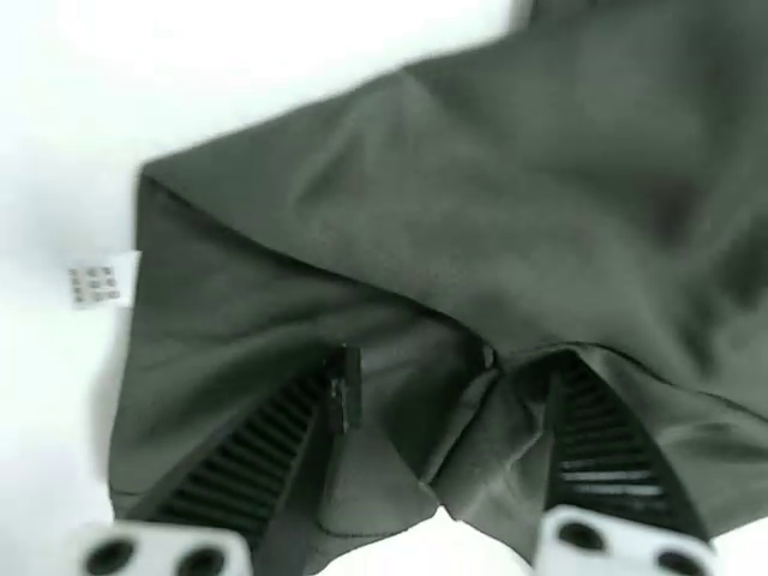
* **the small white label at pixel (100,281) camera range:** 14 cm
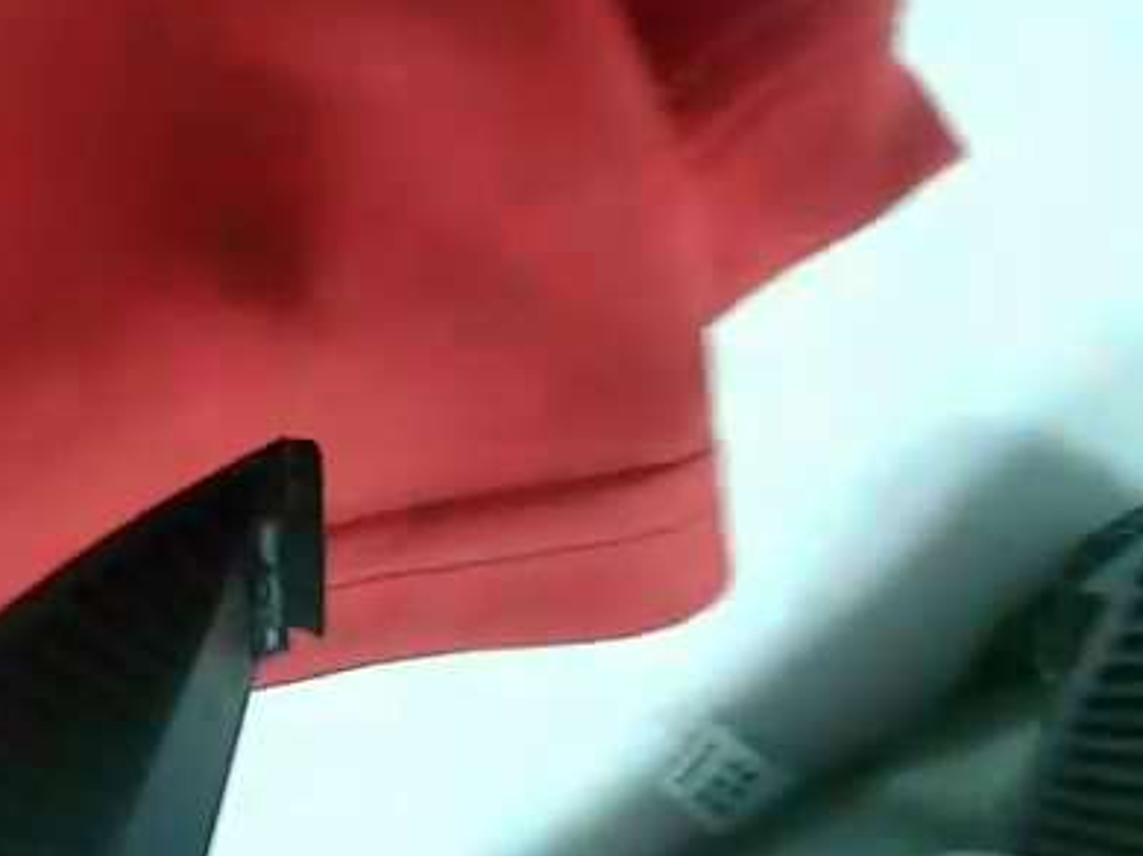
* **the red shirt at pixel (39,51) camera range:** 14 cm
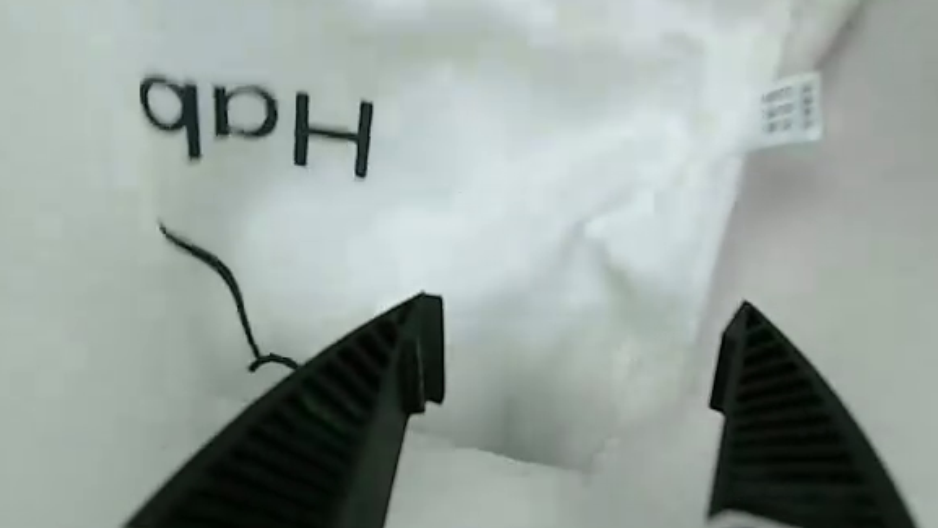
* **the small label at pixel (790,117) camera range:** 18 cm
